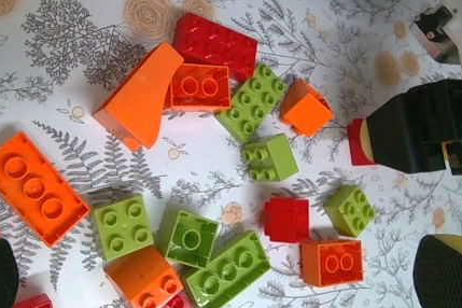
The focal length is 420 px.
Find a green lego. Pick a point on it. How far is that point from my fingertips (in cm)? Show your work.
Where the fingertips would meet: at (214, 256), depth ≈ 9.4 cm
Green lego: at (261, 92), depth ≈ 33.7 cm
Ahead = object depth − fingertip depth = 33.7 − 9.4 = 24.3 cm
Right of the fingertips ≈ 4.2 cm
Down from the fingertips ≈ -4.3 cm
Total distance = √(ahead² + right² + down²) = √(24.3² + 4.2² + (-4.3)²) = 25.0 cm
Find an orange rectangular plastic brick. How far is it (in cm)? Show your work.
Pixel: (330, 263)
Opposite edges: (331, 240), (333, 284)
Apparent span = √((333 − 331)² + (284 − 240)²) = 44 px
True span ≈ 3.4 cm
Depth = focal length × true span / apparent span = 420 × 3.4 / 44 = 32.5 cm
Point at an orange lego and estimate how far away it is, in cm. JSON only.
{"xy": [16, 169], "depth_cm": 24.3}
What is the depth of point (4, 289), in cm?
9.0
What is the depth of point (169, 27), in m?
0.32
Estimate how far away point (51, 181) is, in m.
0.25
